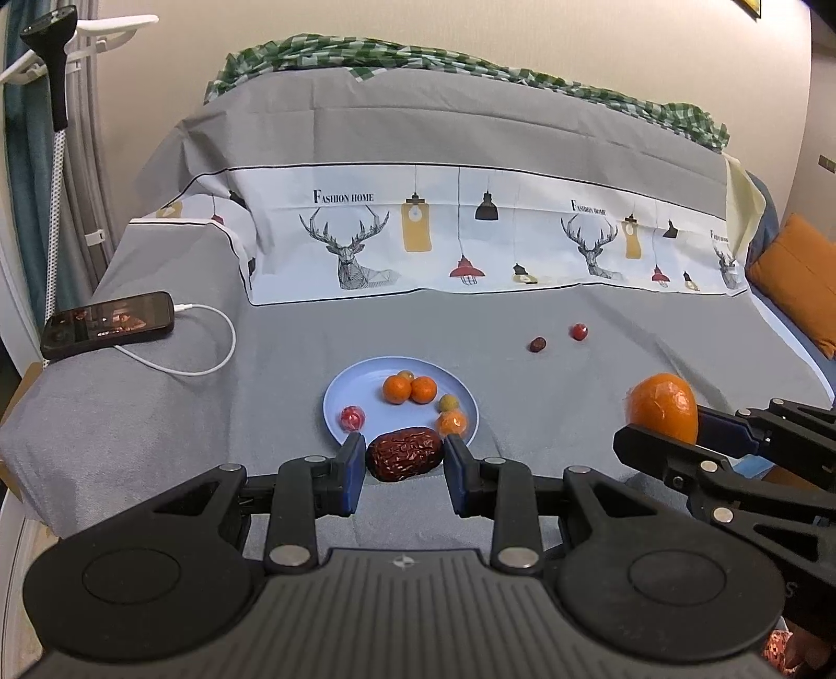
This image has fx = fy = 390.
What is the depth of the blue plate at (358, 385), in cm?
51.7
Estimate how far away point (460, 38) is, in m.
0.742
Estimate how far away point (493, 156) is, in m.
0.787
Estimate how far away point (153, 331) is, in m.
0.341
